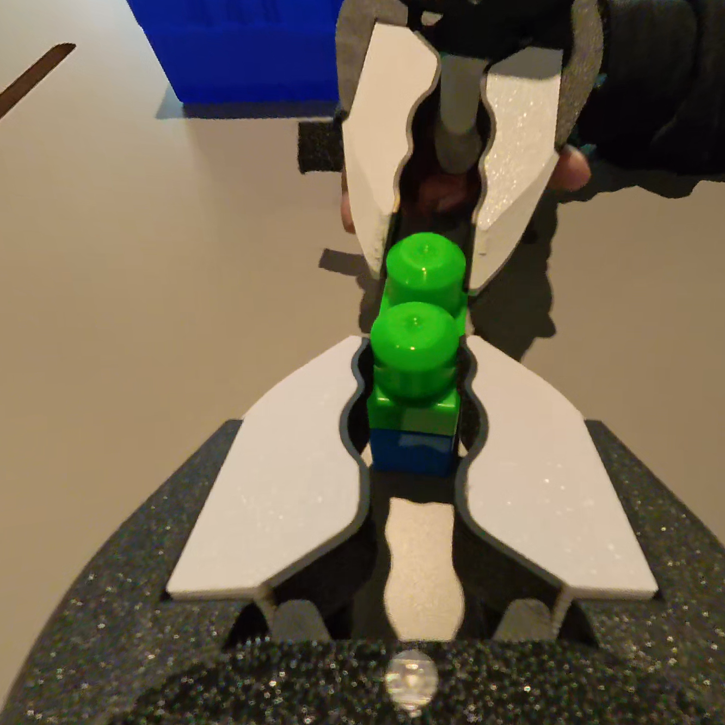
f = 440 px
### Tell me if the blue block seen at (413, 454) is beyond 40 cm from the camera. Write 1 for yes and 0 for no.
0

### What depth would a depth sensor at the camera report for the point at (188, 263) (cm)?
About 26.8 cm.

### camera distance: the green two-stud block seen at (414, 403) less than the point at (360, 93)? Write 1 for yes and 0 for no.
1

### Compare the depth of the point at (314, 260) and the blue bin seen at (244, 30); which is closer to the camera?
The point at (314, 260).

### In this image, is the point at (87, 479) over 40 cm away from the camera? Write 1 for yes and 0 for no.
0

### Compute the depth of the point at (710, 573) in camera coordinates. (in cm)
About 5.8 cm.

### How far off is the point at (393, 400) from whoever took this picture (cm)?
About 13.7 cm.

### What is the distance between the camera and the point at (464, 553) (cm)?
About 7.1 cm.

